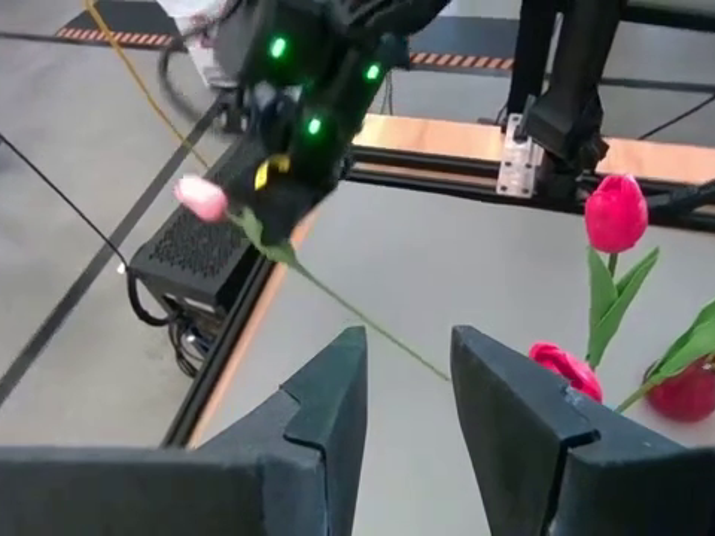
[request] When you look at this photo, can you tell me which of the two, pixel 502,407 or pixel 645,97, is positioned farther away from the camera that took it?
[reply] Pixel 645,97
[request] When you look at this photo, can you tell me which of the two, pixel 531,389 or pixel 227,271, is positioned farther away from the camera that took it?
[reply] Pixel 227,271
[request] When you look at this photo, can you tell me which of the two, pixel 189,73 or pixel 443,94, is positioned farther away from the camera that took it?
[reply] Pixel 189,73
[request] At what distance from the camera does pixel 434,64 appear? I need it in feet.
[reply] 7.8 feet
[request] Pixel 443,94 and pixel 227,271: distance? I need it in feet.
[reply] 5.2 feet
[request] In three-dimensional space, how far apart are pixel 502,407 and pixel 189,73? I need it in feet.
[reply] 9.5 feet
